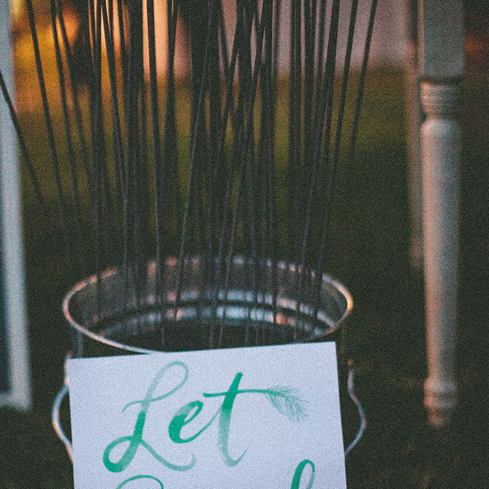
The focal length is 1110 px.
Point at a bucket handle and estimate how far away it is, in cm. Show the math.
Pixel: (69, 446)
Edges: (52, 416), (363, 411)
Size in pixels = √((363 − 52)² + (416 − 411)²) = 311 px
Real size ≈ 32.9 cm
Distance = focal length × real size ÷ size in pixels = 1110 × 32.9 ÷ 311 = 117.4 cm
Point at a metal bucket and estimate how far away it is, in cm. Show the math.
Pixel: (203, 312)
Edges: (62, 309), (342, 324)
Size in pixels = √((342 − 62)² + (324 − 309)²) = 280 px
Real size ≈ 31.0 cm
Distance = focal length × real size ÷ size in pixels = 1110 × 31.0 ÷ 280 = 122.9 cm
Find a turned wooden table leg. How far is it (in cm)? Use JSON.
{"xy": [439, 165], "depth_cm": 136.7}
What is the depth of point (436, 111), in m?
1.36
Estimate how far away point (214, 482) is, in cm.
107.1
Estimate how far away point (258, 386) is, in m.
1.08
